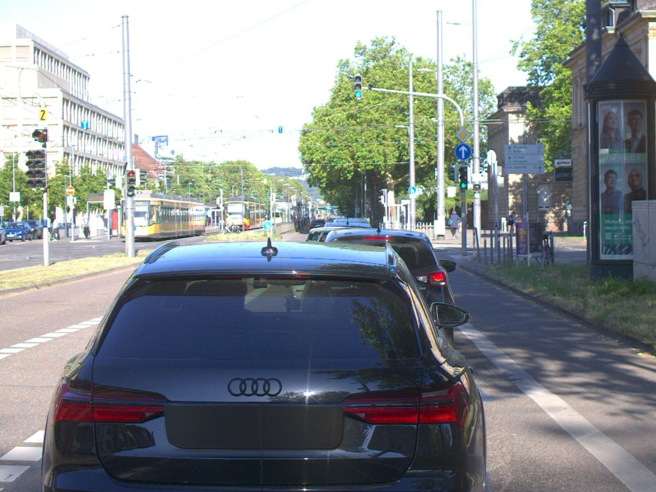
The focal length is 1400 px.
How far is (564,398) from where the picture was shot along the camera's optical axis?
41.1 ft

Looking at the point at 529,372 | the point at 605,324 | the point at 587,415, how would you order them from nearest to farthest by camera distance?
the point at 587,415
the point at 529,372
the point at 605,324

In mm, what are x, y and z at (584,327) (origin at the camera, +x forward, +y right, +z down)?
(20890, 3811, 1203)

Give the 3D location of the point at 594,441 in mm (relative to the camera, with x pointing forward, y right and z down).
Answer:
(10046, 1908, 1389)

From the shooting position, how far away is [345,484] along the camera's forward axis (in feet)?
16.9

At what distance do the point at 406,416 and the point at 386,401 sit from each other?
97 millimetres

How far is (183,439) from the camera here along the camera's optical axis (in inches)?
196

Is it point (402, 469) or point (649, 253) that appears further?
point (649, 253)

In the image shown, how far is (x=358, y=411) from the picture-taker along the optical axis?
17.0ft

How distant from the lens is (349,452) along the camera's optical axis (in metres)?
5.21

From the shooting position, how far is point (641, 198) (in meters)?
29.9

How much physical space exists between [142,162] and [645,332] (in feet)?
112

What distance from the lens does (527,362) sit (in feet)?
51.9

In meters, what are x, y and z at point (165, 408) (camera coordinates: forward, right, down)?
(5.10, -0.59, 0.58)

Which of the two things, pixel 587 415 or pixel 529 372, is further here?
pixel 529 372

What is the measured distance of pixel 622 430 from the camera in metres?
10.5

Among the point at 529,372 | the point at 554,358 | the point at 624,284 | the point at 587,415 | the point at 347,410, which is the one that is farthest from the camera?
the point at 624,284

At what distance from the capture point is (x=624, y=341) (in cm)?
1875

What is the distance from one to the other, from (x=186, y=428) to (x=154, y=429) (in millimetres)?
256

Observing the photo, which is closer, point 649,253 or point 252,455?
point 252,455

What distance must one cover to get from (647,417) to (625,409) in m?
0.38

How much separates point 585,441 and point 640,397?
278 cm

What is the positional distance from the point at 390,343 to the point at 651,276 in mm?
23163
